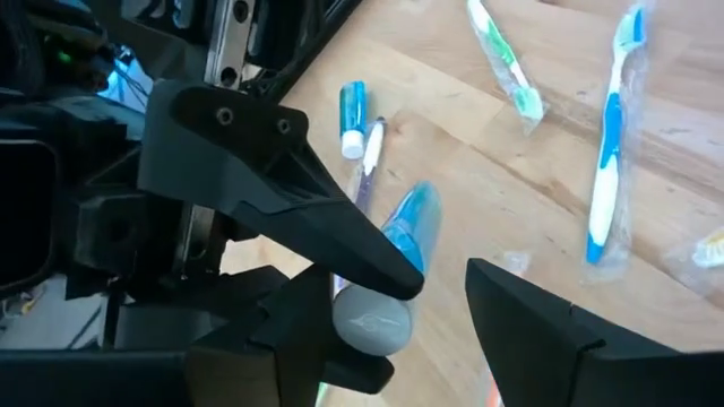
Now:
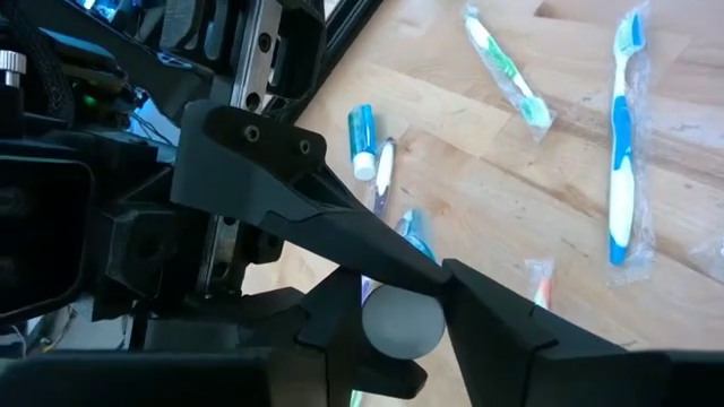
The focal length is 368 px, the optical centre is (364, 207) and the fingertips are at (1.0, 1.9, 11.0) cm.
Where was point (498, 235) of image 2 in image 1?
[480, 225]
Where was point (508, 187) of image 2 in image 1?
[495, 177]
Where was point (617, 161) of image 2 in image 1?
[603, 159]
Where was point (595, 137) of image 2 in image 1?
[585, 133]
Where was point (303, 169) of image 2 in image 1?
[282, 149]
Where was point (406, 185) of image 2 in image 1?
[393, 168]
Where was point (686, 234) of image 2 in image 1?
[662, 238]
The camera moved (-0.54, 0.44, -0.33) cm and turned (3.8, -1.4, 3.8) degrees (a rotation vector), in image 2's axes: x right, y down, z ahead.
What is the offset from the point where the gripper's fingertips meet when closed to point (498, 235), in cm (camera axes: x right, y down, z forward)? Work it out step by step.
Match in image 1: (480, 225)
Lens distortion: small
With the camera's turn undone = (480, 225) rotated by (-3.8, 1.4, -3.8) degrees = (492, 242)
Disparity in y = 242 - 235 = 7 px, too small to triangulate
Estimated depth ~ 27.4 cm
Right of the camera = (x - centre x) * depth / focal length = (498 - 364) * 27.4 / 368 = 10.0 cm
Down from the camera = (y - centre y) * depth / focal length = (235 - 207) * 27.4 / 368 = 2.1 cm
From the fingertips = (right, down, depth) - fingertips = (10.0, 2.1, 27.4) - (1.0, 1.9, 11.0) = (9.0, 0.2, 16.4) cm
Between the fingers? no
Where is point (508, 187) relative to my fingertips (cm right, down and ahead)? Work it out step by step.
Match in image 1: (495, 177)
Lens distortion: small
With the camera's turn undone = (495, 177) rotated by (-3.8, 1.4, -3.8) degrees = (503, 192)
Disparity in x = 503 - 508 = -5 px, too small to triangulate
Estimated depth ~ 28.4 cm
Right of the camera = (x - centre x) * depth / focal length = (508 - 364) * 28.4 / 368 = 11.1 cm
Down from the camera = (y - centre y) * depth / focal length = (187 - 207) * 28.4 / 368 = -1.5 cm
From the fingertips = (right, down, depth) - fingertips = (11.1, -1.5, 28.4) - (1.0, 1.9, 11.0) = (10.1, -3.4, 17.4) cm
Between the fingers? no
